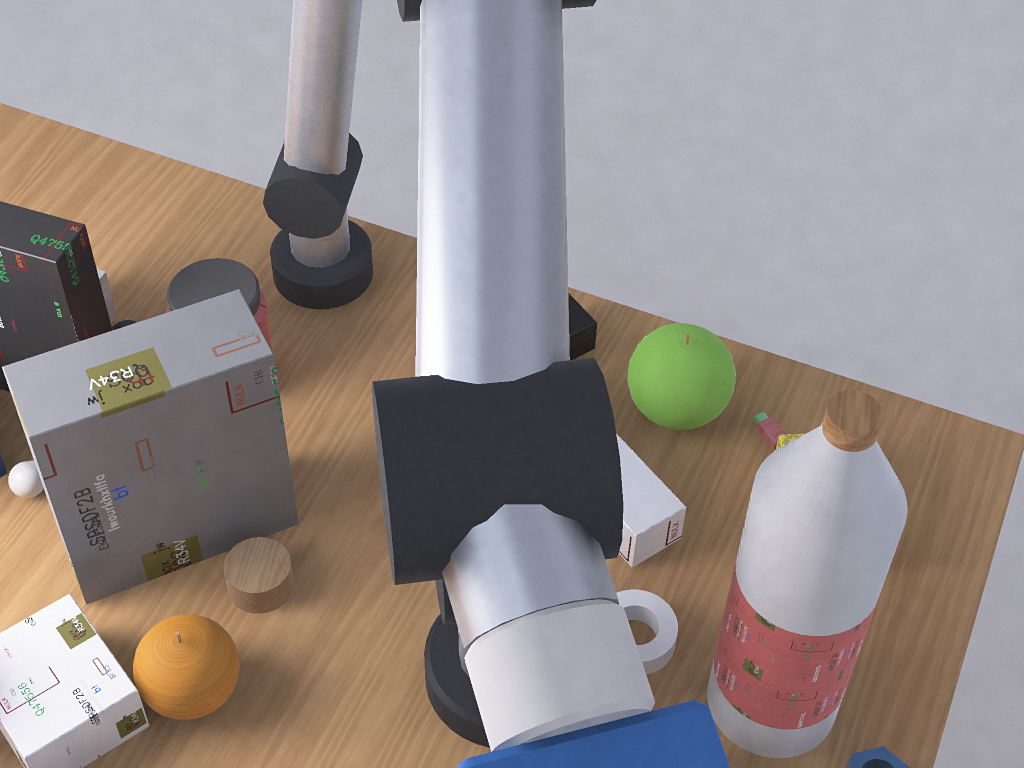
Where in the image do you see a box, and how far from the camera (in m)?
(158, 442), 1.039 m

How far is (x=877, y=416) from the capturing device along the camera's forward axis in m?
0.849

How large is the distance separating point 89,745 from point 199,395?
0.239 metres

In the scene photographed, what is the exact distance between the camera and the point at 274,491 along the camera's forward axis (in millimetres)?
1133

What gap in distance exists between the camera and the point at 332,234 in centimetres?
127.3

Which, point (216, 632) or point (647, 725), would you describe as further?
point (216, 632)

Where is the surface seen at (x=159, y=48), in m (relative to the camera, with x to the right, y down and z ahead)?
(-0.615, -0.586, 2.785)

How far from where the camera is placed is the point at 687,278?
2449 mm

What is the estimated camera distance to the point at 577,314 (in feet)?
4.170

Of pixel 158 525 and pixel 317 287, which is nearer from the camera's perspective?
pixel 158 525

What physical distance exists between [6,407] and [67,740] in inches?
12.88

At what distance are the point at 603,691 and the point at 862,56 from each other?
2386mm

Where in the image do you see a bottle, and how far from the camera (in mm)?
(806,581), 902 mm

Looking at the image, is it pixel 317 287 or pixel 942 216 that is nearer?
pixel 317 287

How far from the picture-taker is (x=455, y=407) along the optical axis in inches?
24.91

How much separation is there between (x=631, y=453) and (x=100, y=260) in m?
0.493

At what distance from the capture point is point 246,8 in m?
2.863

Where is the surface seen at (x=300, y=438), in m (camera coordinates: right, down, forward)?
(-0.163, 0.042, 1.227)

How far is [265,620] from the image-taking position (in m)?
1.122
